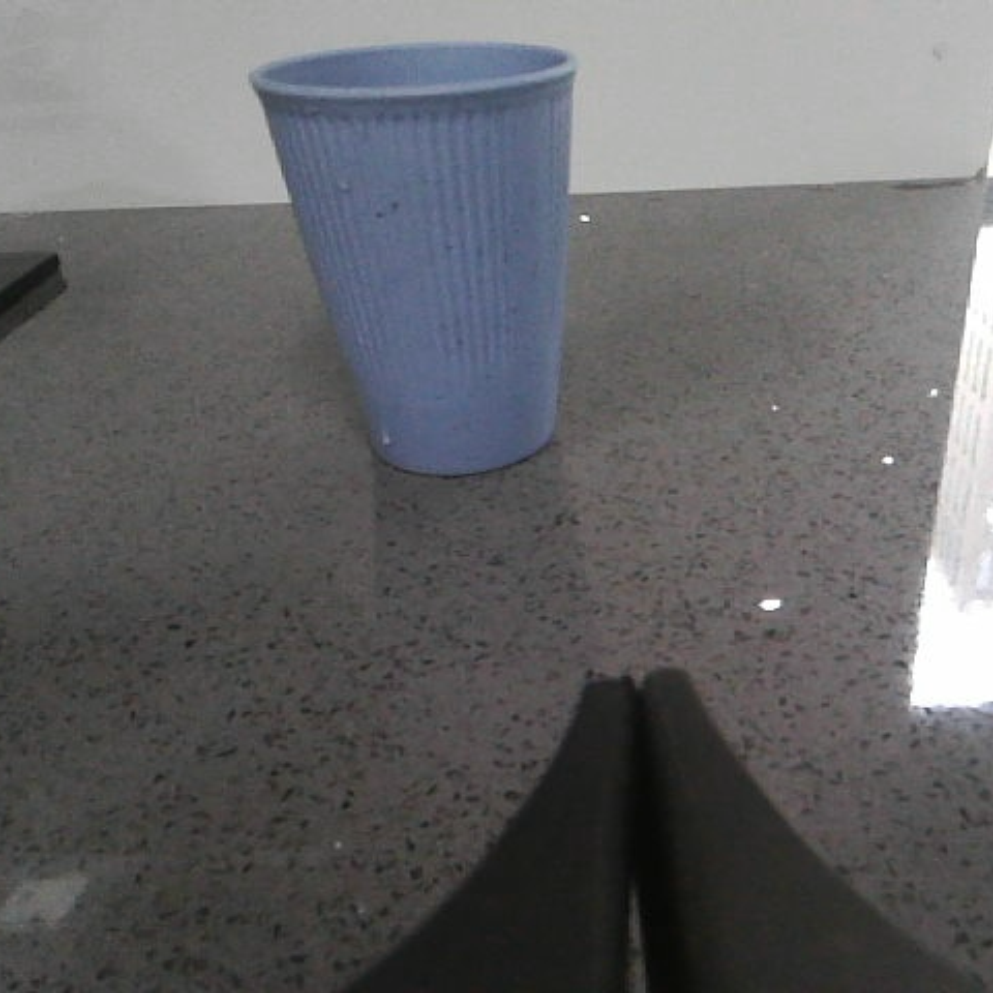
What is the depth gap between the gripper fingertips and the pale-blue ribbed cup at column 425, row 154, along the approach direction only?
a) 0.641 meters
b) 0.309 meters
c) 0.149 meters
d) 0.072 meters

c

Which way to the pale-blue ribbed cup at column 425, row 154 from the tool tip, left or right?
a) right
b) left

b

